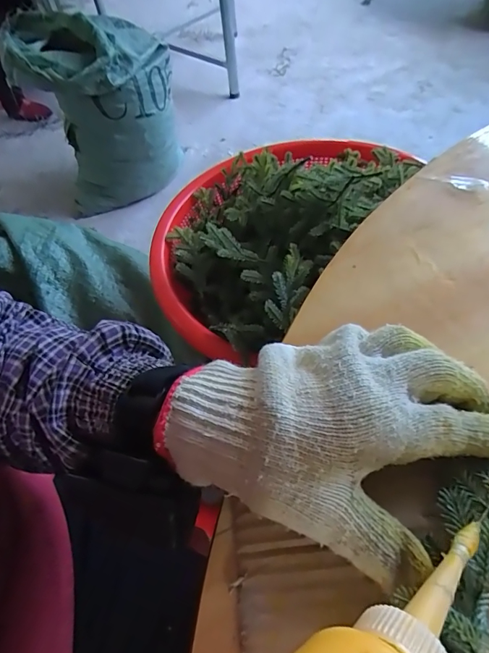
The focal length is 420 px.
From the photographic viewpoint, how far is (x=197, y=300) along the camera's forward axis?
52.0 cm

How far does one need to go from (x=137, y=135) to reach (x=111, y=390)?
128.2 centimetres

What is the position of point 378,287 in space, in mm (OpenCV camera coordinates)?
(100, -29, 313)

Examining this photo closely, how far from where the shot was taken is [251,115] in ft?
5.935

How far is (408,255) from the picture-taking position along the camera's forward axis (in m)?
0.328

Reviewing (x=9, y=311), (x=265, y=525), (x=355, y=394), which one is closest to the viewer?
(x=355, y=394)

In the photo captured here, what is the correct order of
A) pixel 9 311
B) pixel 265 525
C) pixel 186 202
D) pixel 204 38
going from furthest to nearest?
1. pixel 204 38
2. pixel 186 202
3. pixel 9 311
4. pixel 265 525

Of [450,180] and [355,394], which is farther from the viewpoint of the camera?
[450,180]

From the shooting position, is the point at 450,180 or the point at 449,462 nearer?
the point at 449,462

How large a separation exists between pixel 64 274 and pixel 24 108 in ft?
5.545

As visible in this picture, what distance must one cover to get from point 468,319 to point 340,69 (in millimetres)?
2127

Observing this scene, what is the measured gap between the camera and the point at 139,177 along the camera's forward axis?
1407mm

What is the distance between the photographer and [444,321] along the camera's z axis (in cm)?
28.7

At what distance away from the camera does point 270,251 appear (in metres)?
0.488

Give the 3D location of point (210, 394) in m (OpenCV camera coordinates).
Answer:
(-0.017, 0.035, 0.214)

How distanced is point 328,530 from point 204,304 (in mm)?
350

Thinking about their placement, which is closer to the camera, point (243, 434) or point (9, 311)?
point (243, 434)

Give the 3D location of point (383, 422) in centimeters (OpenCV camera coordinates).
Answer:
(6.5, 4.5, 19.4)

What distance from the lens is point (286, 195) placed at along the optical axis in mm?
502

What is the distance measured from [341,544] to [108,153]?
1.398 metres

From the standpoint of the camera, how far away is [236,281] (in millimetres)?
516

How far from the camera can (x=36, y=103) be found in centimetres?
185.7

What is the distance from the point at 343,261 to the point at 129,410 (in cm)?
19.7
